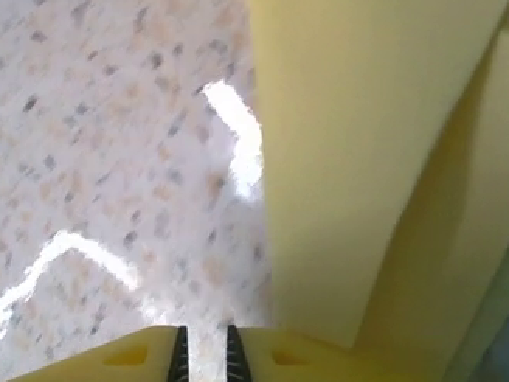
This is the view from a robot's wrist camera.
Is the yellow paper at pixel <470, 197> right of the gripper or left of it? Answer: right
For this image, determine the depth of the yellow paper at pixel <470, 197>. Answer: 7.7 cm
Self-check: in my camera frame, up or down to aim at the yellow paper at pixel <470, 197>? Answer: up
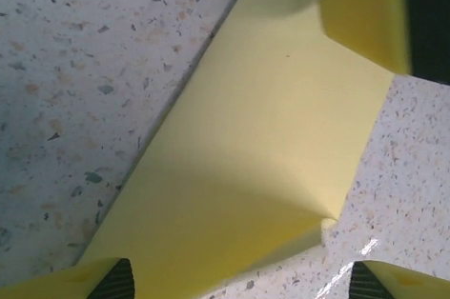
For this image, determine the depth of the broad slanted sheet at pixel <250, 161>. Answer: 13.8 cm
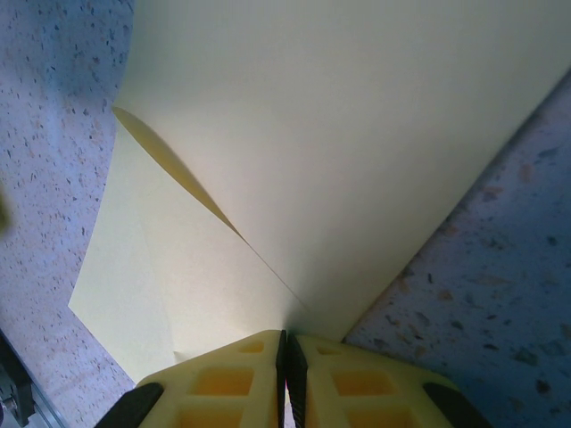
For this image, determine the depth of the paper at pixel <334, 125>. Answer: 6.9 cm
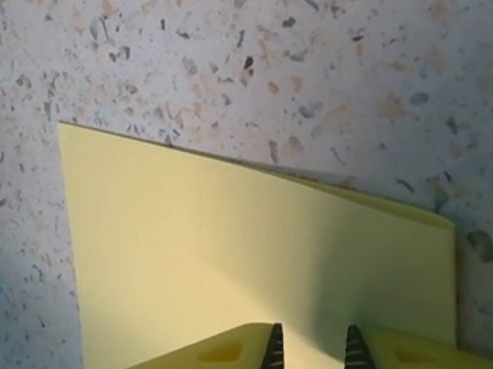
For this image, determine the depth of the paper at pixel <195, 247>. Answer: 11.2 cm
